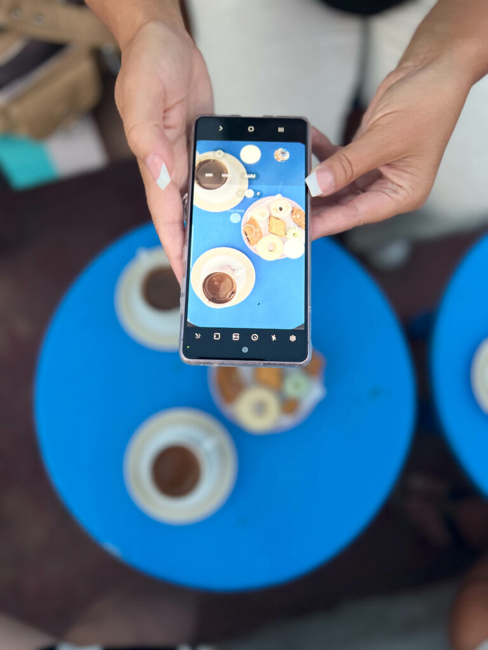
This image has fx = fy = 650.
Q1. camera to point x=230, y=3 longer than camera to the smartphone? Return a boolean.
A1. true

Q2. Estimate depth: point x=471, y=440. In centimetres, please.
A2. 52.1

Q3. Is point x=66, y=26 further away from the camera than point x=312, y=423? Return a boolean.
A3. true

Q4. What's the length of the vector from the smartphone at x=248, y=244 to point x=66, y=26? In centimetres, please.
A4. 34.7

